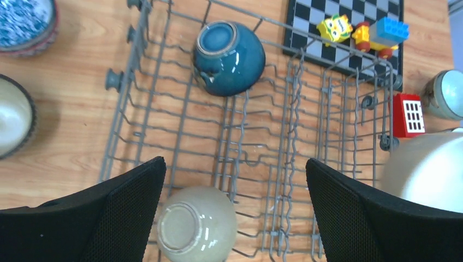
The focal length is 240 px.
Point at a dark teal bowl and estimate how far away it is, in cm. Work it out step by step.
Location: (229, 54)
Opposite edges: (228, 21), (228, 95)
Apparent span = 95 − 21 = 74 px
Actual span ≈ 10.6 cm
Distance from the camera = focal length × actual span ÷ apparent span = 240 × 10.6 ÷ 74 = 34.4 cm
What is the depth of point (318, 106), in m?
0.49
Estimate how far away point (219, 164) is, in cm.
40.7
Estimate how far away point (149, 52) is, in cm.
39.5
